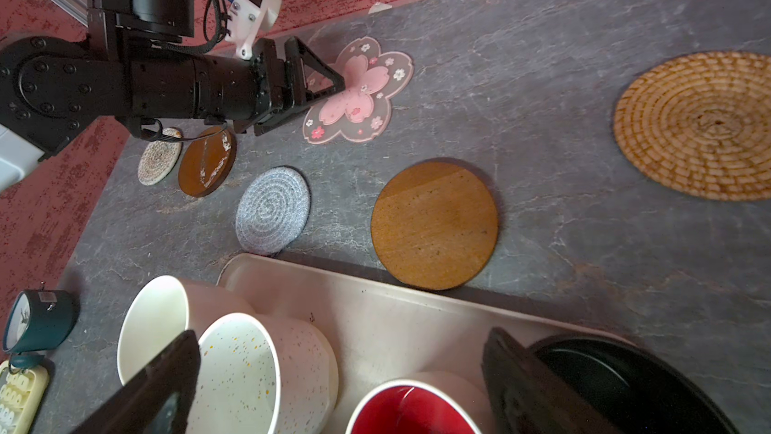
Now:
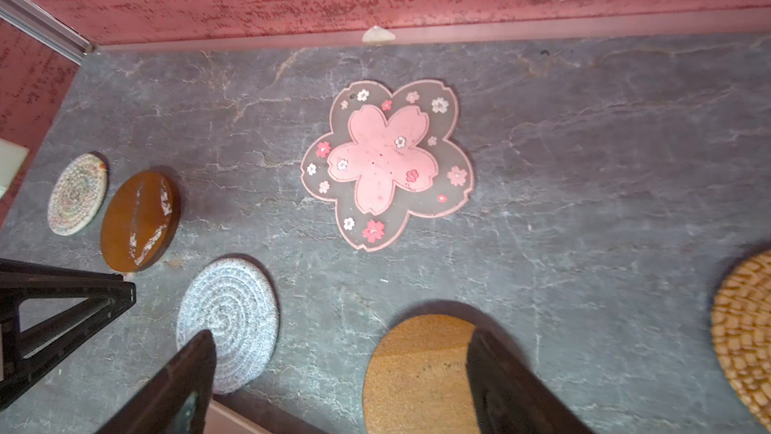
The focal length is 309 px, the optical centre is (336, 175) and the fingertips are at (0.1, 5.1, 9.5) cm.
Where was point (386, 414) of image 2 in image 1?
[387, 232]
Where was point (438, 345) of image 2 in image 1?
[423, 181]
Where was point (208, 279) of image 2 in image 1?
[258, 185]
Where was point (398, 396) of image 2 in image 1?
[395, 219]
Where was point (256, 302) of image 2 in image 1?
[294, 190]
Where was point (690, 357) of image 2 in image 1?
[602, 151]
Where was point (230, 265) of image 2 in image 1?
[274, 172]
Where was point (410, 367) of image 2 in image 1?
[403, 200]
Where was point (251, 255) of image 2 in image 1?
[289, 165]
